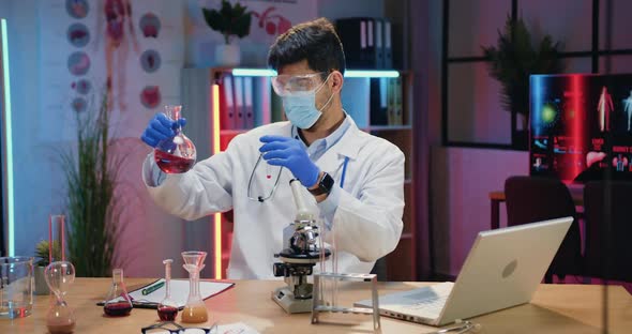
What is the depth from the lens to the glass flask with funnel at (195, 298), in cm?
201.6
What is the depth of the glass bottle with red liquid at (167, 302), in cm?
203.3
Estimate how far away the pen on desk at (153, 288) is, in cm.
231.8
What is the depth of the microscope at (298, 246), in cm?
208.6
